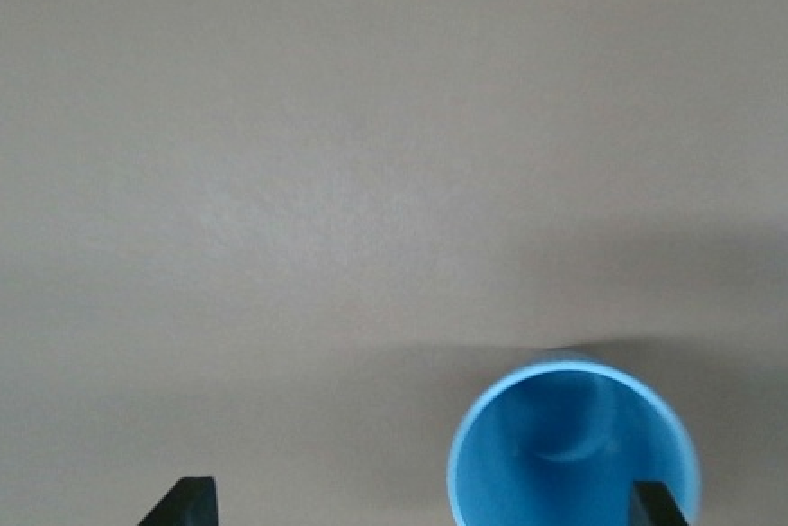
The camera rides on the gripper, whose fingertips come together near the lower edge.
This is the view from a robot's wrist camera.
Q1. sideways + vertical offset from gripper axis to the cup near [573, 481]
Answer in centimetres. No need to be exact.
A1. Right: 6 centimetres; down: 5 centimetres.

